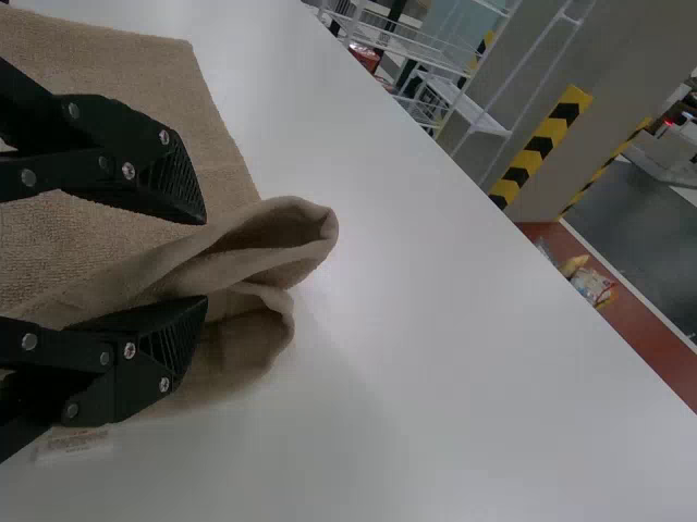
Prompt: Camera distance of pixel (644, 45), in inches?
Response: Roughly 73.8in from the viewpoint.

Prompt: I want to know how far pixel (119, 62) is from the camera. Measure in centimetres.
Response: It's about 36.7cm away.

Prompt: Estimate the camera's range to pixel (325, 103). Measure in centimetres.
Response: The depth is 57.6cm.

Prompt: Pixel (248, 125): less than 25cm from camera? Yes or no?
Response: no

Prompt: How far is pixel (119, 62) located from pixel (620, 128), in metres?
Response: About 2.626m.

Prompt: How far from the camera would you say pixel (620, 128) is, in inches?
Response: It's about 91.6in away.

